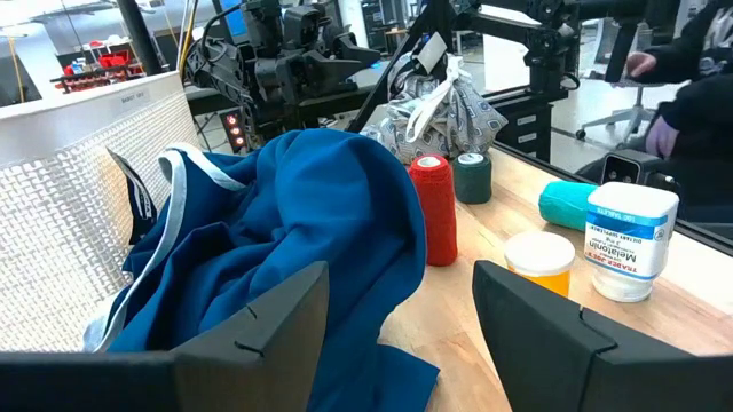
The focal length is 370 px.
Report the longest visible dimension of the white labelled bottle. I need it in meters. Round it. 0.09 meters
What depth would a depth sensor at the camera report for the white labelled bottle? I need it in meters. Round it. 0.26 meters
